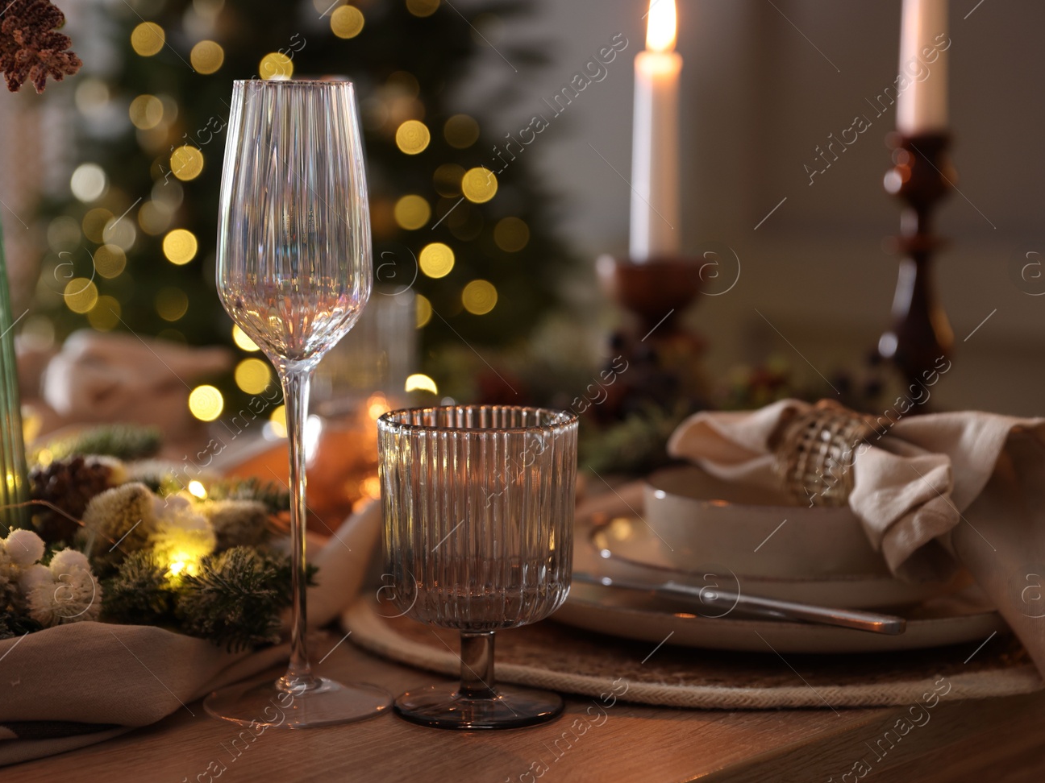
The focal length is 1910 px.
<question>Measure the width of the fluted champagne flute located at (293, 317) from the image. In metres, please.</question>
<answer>Something like 0.06m.</answer>
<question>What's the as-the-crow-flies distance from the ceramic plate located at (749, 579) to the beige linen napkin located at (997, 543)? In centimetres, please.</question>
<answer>Best guess: 12cm.</answer>
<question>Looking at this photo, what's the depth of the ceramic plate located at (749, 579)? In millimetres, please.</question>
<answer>The camera is 954mm from the ceramic plate located at (749, 579).</answer>
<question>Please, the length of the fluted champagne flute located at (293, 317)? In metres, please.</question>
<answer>0.29m, roughly.</answer>
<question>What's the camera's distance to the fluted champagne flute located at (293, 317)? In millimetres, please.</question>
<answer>It's about 877mm away.</answer>
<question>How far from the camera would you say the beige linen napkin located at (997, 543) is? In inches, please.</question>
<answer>The beige linen napkin located at (997, 543) sits about 37in away.</answer>
